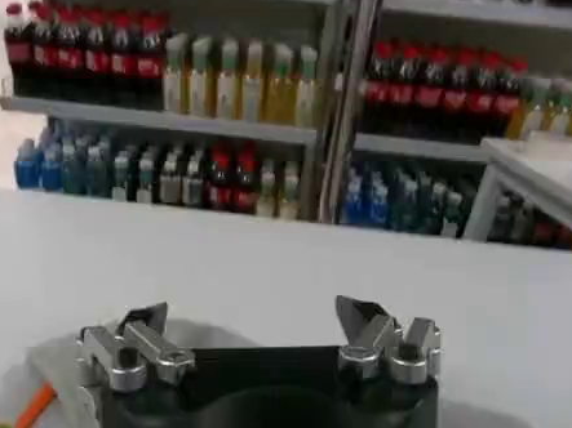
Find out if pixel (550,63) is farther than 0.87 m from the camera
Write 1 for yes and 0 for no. 1
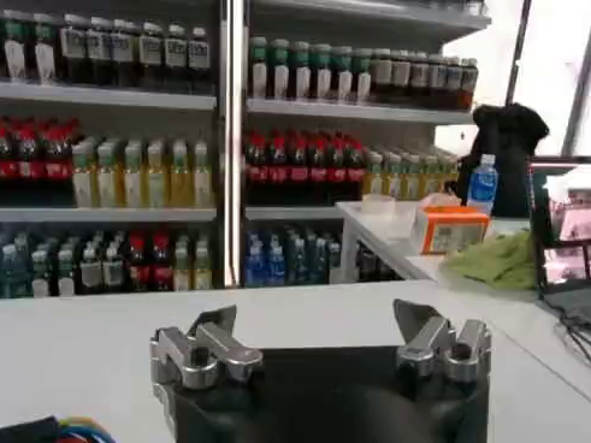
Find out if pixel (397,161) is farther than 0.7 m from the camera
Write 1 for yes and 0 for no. 1
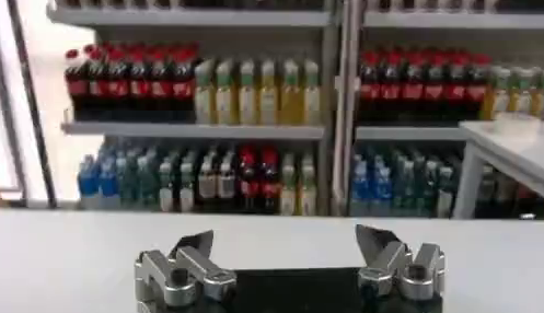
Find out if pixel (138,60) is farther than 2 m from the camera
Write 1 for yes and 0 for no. 0
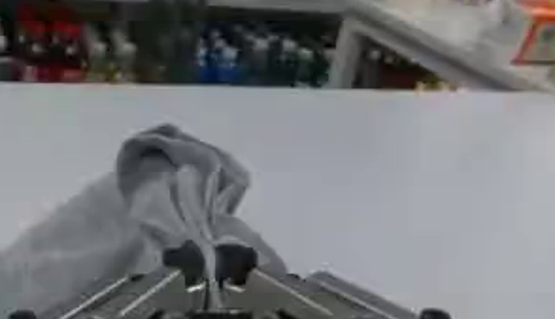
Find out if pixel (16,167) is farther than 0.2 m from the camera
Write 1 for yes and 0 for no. 1
